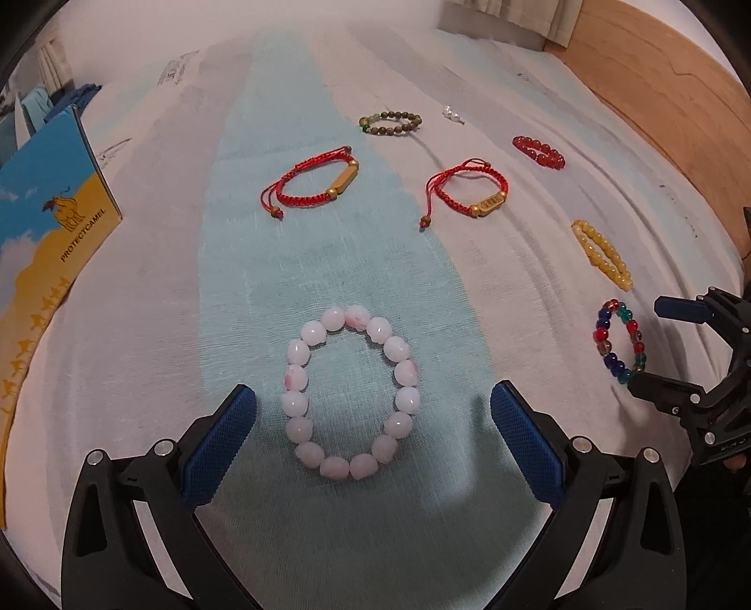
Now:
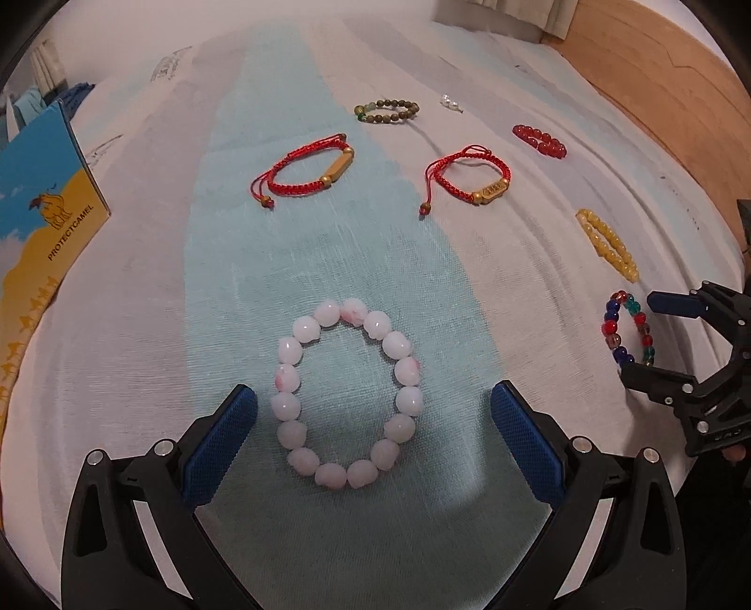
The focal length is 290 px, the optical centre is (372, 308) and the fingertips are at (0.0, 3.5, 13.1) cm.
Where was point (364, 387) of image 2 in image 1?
[365, 387]
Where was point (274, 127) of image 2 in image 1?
[282, 137]
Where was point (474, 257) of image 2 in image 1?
[470, 267]
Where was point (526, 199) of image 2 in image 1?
[523, 211]
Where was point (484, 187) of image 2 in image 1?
[482, 200]
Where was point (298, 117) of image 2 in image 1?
[305, 127]
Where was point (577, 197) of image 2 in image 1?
[573, 208]
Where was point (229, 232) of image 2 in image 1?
[240, 240]
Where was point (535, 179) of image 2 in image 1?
[532, 191]
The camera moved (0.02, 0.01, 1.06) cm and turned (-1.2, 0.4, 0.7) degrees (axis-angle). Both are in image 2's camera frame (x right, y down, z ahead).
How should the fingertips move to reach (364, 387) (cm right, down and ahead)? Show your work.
Same point in image 1: (365, 387)
Lens distortion: small
With the camera's turn undone = (365, 387) rotated by (1.2, -0.4, -0.7) degrees = (364, 381)
Parallax in y = 381 - 387 = -6 px, too small to triangulate
Estimated depth ≈ 11.5 cm
Right of the camera = (x - centre x) · depth / focal length = (364 - 372) · 11.5 / 290 = -0.3 cm
Down from the camera = (y - centre y) · depth / focal length = (387 - 308) · 11.5 / 290 = 3.1 cm
Offset = (right, down, depth) - fingertips = (-0.3, 3.1, 11.5) - (0.0, 3.5, 13.1) = (-0.3, -0.4, -1.6) cm
Between the fingers? yes
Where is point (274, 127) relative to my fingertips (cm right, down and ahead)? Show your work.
Same point in image 1: (282, 137)
Lens distortion: too large to triangulate
Estimated depth ≈ 22.2 cm
Right of the camera ≈ -9.2 cm
Down from the camera ≈ -17.0 cm
Offset = (right, down, depth) - fingertips = (-9.2, -17.0, 22.2) - (0.0, 3.5, 13.1) = (-9.2, -20.5, 9.1) cm
Between the fingers? no
